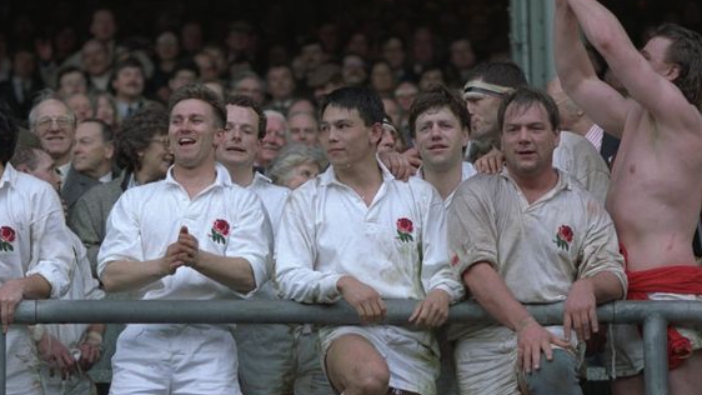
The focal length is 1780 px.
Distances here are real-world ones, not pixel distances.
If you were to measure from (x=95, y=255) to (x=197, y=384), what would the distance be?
152 centimetres

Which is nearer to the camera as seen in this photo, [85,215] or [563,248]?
[563,248]

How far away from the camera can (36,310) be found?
614 cm

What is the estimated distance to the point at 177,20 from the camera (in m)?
14.7

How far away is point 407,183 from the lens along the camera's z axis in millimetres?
6818

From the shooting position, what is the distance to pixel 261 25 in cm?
1500

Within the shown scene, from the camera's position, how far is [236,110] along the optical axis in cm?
773

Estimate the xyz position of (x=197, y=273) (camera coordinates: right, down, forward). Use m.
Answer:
(-0.57, 0.28, 6.62)

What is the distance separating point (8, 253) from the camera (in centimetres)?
676

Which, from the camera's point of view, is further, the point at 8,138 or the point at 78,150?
the point at 78,150

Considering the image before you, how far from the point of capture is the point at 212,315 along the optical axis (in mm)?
6080

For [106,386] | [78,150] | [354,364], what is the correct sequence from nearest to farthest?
1. [354,364]
2. [106,386]
3. [78,150]

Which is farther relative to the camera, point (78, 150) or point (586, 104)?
point (78, 150)

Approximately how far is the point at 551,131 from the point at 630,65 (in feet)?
1.43

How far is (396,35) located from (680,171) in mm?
7805

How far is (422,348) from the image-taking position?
21.3 feet

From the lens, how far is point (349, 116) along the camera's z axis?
685cm

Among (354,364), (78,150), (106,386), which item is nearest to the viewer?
(354,364)

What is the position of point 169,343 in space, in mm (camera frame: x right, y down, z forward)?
(-668, 535, 6567)

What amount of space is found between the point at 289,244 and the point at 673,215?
4.61 feet

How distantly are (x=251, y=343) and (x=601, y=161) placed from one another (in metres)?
1.60

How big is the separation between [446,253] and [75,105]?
4464 mm

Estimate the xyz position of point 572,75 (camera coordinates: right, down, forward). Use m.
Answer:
(0.87, -0.48, 6.98)
